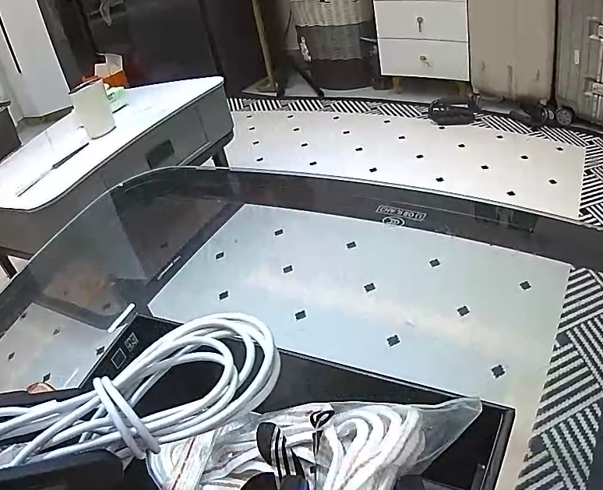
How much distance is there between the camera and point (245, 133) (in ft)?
5.685

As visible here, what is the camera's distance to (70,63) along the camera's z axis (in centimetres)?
253.2

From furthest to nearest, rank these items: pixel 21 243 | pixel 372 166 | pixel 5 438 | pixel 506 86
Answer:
pixel 506 86 > pixel 372 166 > pixel 21 243 > pixel 5 438

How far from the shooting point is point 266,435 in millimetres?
132

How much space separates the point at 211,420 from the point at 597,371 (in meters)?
0.740

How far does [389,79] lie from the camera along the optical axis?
5.906 feet

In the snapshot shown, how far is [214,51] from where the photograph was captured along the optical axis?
6.522 ft

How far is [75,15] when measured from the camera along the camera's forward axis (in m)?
2.274

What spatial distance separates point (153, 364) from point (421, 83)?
1797 millimetres

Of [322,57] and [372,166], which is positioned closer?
[372,166]

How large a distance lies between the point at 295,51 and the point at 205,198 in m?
1.868

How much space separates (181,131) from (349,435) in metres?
1.033

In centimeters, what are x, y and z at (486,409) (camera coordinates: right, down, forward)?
(6.2, 5.4, 14.5)

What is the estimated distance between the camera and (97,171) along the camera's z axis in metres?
0.882

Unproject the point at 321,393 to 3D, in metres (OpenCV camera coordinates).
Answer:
(0.008, 0.058, 0.182)

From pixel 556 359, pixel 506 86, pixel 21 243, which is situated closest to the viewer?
pixel 556 359

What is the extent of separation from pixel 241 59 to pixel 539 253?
1997mm

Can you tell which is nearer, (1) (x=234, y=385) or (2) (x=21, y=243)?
(1) (x=234, y=385)

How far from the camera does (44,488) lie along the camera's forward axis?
0.114 m

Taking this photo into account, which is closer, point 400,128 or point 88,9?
point 400,128

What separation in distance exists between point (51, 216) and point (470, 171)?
1.021 meters

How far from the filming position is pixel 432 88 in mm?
1728

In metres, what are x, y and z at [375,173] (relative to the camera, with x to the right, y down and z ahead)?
(0.197, -0.202, 1.306)
